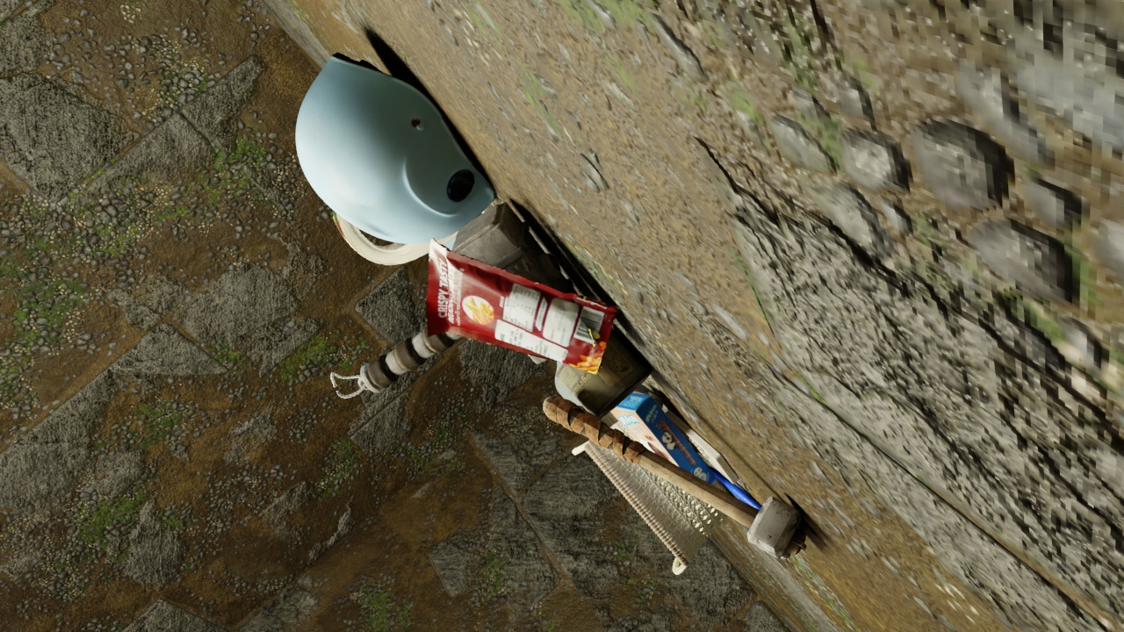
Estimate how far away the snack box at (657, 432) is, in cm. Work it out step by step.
Opposite edges: (634, 392), (712, 483)
Real span ≈ 15.9 cm
Span in the image = √((712 - 634)² + (483 - 392)²) = 120 px
Focal length ≈ 810 px
Depth = focal length × real span / span in the image = 810 × 15.9 / 120 = 107.3 cm
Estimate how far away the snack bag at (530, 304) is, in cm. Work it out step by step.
Opposite edges: (427, 286), (607, 346)
Real span ≈ 20.3 cm
Span in the image = √((607 - 427)² + (346 - 286)²) = 190 px
Depth = focal length × real span / span in the image = 810 × 20.3 / 190 = 86.5 cm
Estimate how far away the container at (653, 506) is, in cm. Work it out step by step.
Opposite edges: (585, 441), (687, 565)
Real span ≈ 25.0 cm
Span in the image = √((687 - 585)² + (565 - 441)²) = 161 px
Depth = focal length × real span / span in the image = 810 × 25.0 / 161 = 125.8 cm
